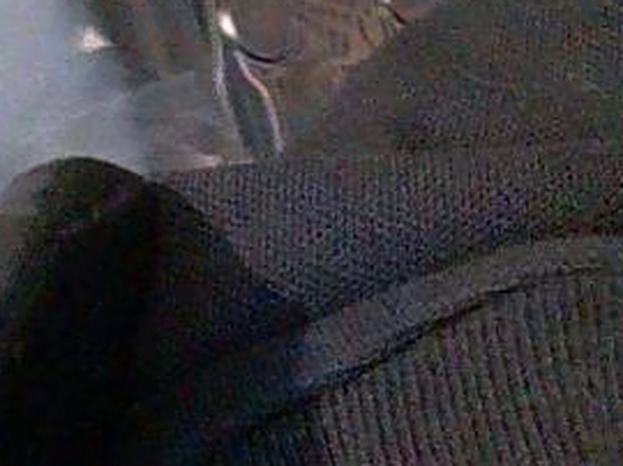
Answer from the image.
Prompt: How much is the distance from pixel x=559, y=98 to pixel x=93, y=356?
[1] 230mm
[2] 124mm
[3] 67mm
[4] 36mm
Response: 3

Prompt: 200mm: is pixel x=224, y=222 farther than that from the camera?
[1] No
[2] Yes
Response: 1

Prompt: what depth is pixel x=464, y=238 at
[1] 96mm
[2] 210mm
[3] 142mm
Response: 1

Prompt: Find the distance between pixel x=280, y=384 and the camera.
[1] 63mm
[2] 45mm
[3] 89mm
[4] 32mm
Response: 3

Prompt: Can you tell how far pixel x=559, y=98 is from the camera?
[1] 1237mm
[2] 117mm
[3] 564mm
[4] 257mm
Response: 2

